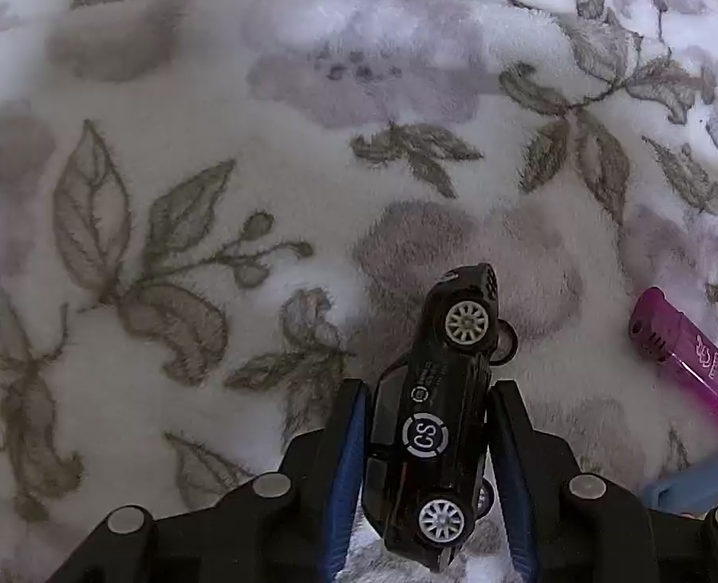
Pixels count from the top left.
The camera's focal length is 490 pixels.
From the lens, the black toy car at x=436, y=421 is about 9.8 centimetres away.
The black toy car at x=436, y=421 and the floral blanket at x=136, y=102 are 11.9 centimetres apart.
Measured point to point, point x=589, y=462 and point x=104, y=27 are 20.0 centimetres apart.
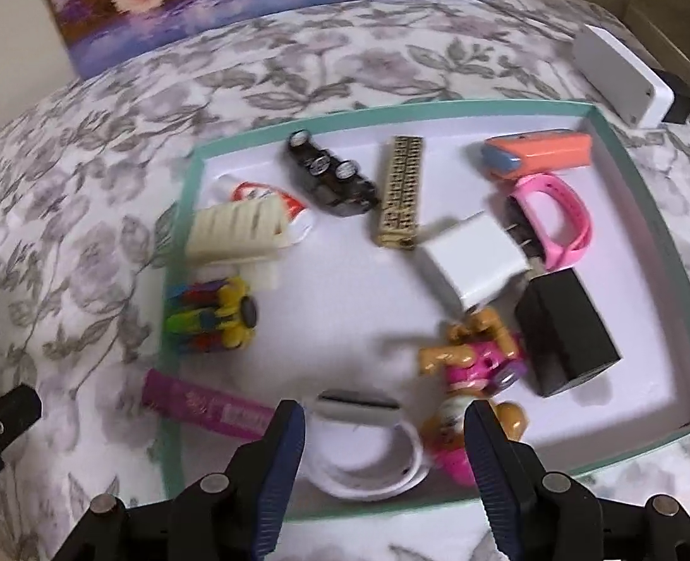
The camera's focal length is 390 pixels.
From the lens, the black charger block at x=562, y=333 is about 14.4 centimetres away.
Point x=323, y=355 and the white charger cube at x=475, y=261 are 9.0 centimetres apart.
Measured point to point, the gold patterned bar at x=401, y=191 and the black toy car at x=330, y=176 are 4.2 centimetres apart.
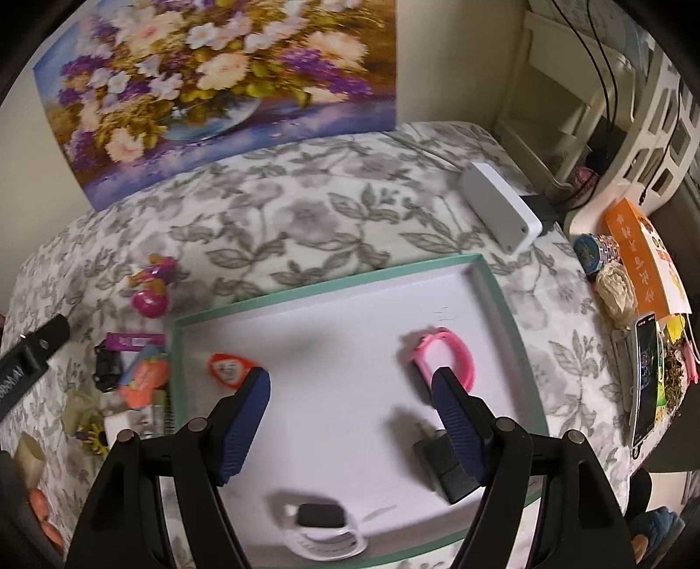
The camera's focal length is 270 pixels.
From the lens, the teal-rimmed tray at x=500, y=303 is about 21.1 centimetres away.
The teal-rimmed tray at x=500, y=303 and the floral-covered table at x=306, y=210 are 22.1 centimetres apart.
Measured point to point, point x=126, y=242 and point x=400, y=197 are 38.5 centimetres apart.
